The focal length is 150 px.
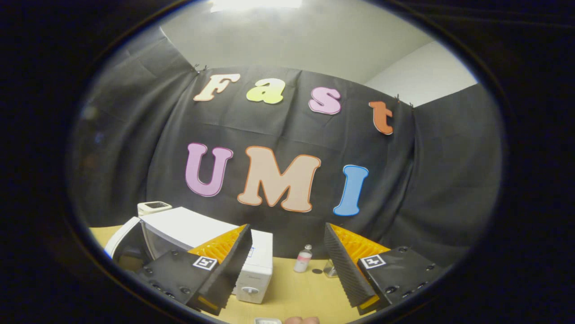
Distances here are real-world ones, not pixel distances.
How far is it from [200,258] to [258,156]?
2.274 ft

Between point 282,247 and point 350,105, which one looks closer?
point 282,247

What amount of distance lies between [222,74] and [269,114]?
64.8cm

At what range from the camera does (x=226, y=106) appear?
2.561 feet

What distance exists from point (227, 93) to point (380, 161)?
3.601ft

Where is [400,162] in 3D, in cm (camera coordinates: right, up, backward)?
(71.4, 2.2, -70.7)

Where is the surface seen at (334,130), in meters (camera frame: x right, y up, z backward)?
(0.271, 0.227, -0.772)

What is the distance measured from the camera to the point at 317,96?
2.670 ft

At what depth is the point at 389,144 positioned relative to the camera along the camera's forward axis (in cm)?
75.2

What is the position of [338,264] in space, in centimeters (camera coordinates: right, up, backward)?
(3.9, -8.6, -8.0)

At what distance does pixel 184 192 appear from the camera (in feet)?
2.245

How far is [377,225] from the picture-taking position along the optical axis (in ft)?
2.290

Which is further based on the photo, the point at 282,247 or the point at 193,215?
the point at 282,247

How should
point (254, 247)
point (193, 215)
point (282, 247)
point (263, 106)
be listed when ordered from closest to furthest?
point (254, 247)
point (193, 215)
point (282, 247)
point (263, 106)

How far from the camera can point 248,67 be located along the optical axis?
2.822ft

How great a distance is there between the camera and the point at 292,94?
2.652 ft

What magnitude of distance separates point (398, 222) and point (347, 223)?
36.4 cm

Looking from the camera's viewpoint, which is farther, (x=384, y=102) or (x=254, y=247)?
(x=384, y=102)

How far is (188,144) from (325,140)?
82.7cm

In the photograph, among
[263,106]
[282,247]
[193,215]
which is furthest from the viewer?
[263,106]

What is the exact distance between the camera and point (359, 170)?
73.1 centimetres

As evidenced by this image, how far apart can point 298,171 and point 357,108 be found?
2.004ft

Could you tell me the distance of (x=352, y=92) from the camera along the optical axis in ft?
2.706
